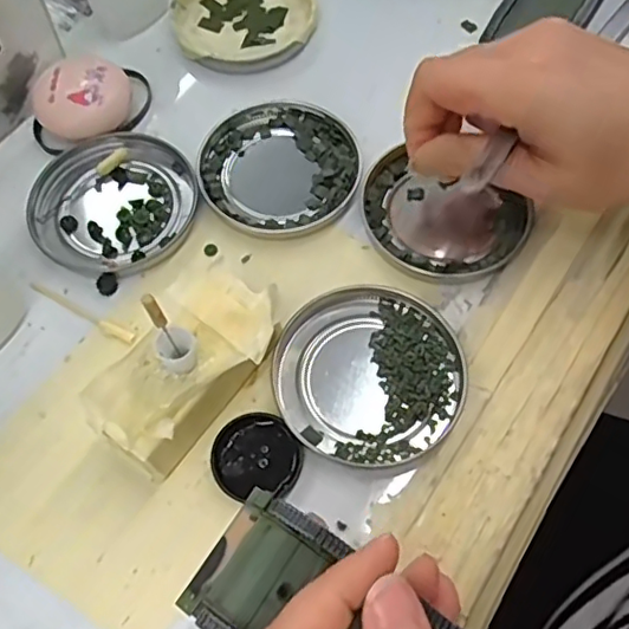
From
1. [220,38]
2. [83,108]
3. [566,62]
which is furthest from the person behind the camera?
[220,38]

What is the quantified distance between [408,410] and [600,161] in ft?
0.404

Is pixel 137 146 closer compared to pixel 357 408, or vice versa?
pixel 357 408

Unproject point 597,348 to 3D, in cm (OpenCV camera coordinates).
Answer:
(12.3, 1.5, 29.0)

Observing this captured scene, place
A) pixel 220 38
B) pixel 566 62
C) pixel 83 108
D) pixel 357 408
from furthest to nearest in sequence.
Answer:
1. pixel 220 38
2. pixel 83 108
3. pixel 357 408
4. pixel 566 62

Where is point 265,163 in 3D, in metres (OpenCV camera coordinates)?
(-0.025, -0.077, 0.339)

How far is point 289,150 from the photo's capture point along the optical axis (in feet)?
1.122

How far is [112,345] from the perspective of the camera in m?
0.294

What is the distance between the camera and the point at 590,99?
0.244m

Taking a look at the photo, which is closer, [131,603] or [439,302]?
[131,603]

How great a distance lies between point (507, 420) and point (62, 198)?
23.4 centimetres

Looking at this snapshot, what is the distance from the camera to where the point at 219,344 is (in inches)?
10.17

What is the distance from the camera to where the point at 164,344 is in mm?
246

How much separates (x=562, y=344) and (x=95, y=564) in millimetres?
212

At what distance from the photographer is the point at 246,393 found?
0.284 m

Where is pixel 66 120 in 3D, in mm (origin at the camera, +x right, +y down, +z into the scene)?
(-123, -97, 332)

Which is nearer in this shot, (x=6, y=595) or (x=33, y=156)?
(x=6, y=595)

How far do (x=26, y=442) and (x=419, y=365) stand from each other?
16.7cm

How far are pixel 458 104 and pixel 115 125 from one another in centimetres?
17.4

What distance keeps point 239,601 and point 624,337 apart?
203mm

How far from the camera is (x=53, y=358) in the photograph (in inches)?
11.51

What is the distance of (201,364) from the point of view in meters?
0.255

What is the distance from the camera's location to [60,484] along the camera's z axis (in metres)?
0.269
